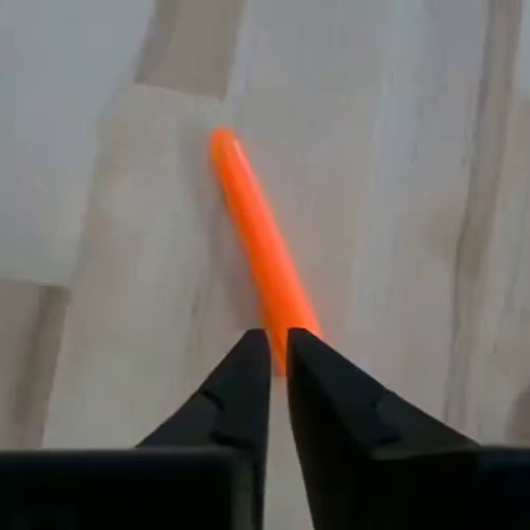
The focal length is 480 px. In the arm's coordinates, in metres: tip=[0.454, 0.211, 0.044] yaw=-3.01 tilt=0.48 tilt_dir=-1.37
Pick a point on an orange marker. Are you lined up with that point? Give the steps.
Orange marker: pixel (287, 308)
Spot straight below the gripper: (274, 339)
Offset right in the image ≈ 0.004 m
Offset up in the image ≈ 0.010 m
Image right, in the arm's axes = (cos(yaw), sin(yaw)) = (cos(-3.01), sin(-3.01)) = (-0.991, -0.131)
Image up, in the arm's axes = (-sin(yaw), cos(yaw)) = (0.131, -0.991)
Move = offset right × image right + offset up × image up = 0.004 × (-0.991, -0.131) + 0.010 × (0.131, -0.991) = (-0.003, -0.010) m
Goal = tip + move = (0.454, 0.211) + (-0.003, -0.010) = (0.451, 0.201) m
Length of the move = √((-0.003)² + (-0.010)²) = 0.010 m
Lined up (within 0.02 m)? 0.010 < 0.02, so yes
